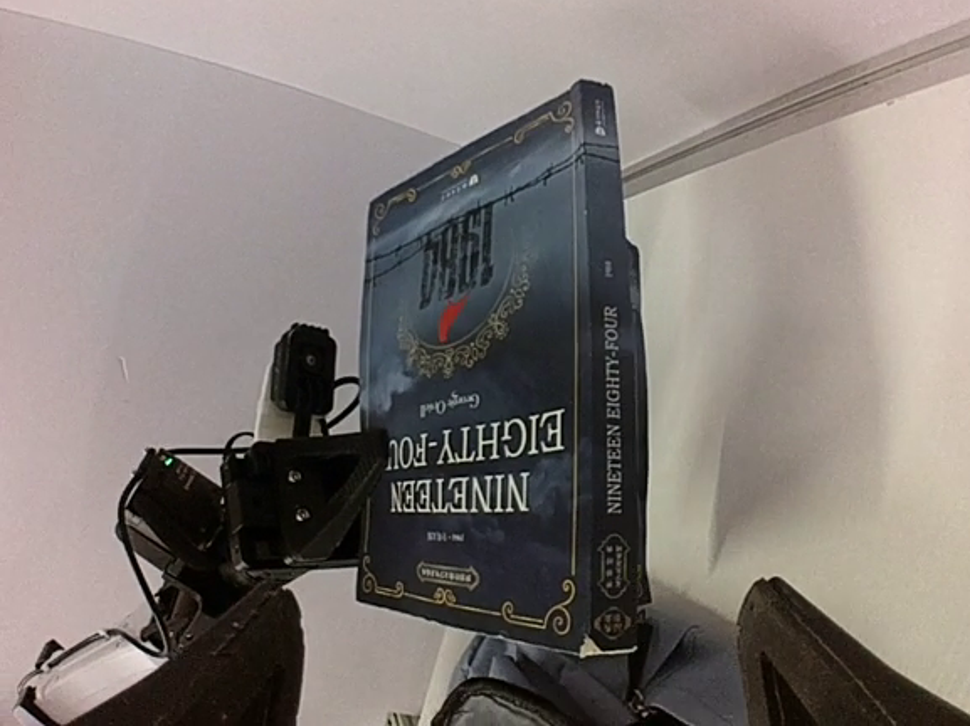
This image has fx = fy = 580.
Question: remaining fingertip advance to the dark book located at <501, 528>?
Answer: 8 cm.

Question: how much left or right till im lined up with the dark book located at <501, 528>
Answer: Left by 1 cm.

